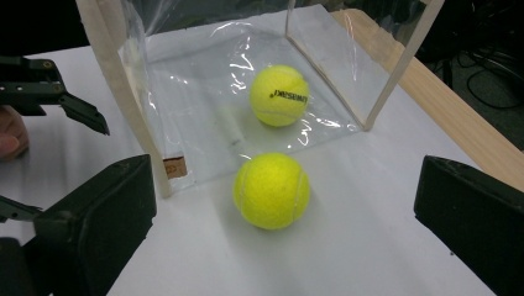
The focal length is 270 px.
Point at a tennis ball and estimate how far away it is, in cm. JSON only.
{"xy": [272, 181], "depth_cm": 20.8}
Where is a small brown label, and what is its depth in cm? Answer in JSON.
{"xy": [173, 163], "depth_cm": 22.6}
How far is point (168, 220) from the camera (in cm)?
25.2
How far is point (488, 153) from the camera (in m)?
0.344
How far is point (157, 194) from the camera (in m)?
0.265
